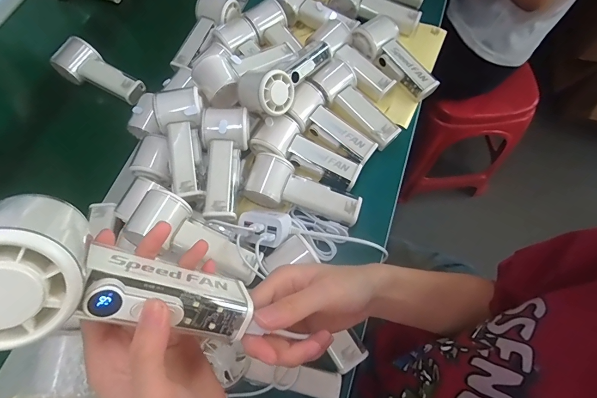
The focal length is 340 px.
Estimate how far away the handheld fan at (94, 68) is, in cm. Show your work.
Edge pixels: (59, 48), (136, 103)
Actual span ≈ 15.2 cm
Span in pixels = √((136 − 59)² + (103 − 48)²) = 95 px
Distance from the camera = focal length × actual span ÷ span in pixels = 340 × 15.2 ÷ 95 = 54.4 cm
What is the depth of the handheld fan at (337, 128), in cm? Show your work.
Edge pixels: (295, 96), (366, 162)
Actual span ≈ 13.6 cm
Span in pixels = √((366 − 295)² + (162 − 96)²) = 97 px
Distance from the camera = focal length × actual span ÷ span in pixels = 340 × 13.6 ÷ 97 = 47.7 cm
